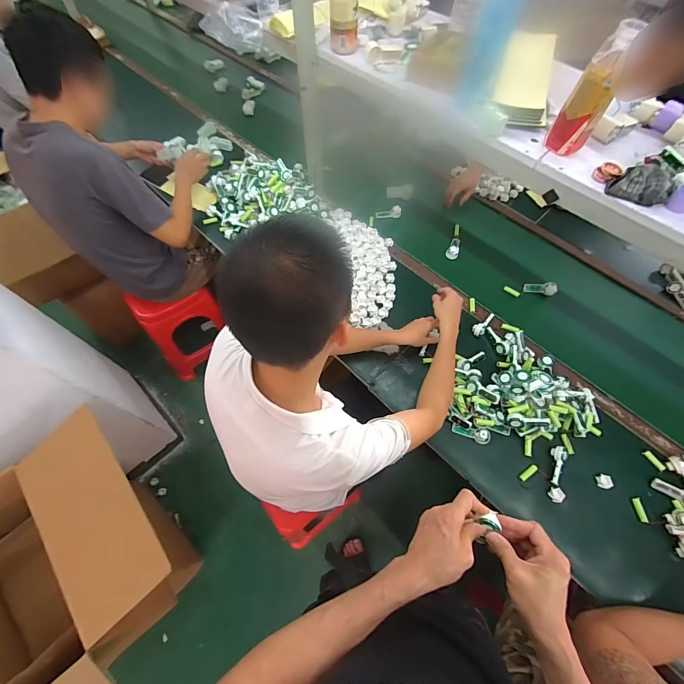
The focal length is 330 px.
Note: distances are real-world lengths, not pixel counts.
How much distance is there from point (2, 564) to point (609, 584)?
1531 millimetres

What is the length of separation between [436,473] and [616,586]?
0.559 metres

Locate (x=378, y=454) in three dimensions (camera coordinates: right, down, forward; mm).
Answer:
(67, 207, 607)

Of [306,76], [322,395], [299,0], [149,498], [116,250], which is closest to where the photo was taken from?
[322,395]

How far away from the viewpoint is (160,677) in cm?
118.0

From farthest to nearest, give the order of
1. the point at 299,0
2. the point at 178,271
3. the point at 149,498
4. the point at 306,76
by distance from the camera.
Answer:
the point at 149,498 > the point at 178,271 > the point at 306,76 > the point at 299,0

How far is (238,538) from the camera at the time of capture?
147.1 cm

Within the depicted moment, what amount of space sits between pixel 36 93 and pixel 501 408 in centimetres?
148.8

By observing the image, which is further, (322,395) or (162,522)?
(162,522)

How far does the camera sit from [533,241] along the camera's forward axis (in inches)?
51.32

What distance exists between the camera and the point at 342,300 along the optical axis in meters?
0.465

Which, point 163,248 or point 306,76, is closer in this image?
point 306,76

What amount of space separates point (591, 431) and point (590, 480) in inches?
4.73

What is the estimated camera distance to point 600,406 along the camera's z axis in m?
0.909

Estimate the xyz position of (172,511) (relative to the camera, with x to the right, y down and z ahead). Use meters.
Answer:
(-0.760, 0.764, 1.489)

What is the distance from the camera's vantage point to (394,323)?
3.356ft

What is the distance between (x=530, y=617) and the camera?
407 millimetres

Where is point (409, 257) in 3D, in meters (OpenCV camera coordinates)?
(0.233, -0.292, 1.153)

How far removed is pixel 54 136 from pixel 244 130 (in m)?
0.863

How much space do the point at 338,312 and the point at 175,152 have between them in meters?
1.252

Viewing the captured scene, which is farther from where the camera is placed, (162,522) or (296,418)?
(162,522)

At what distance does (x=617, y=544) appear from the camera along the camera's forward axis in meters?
0.757

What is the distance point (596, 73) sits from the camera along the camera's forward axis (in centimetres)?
58.1
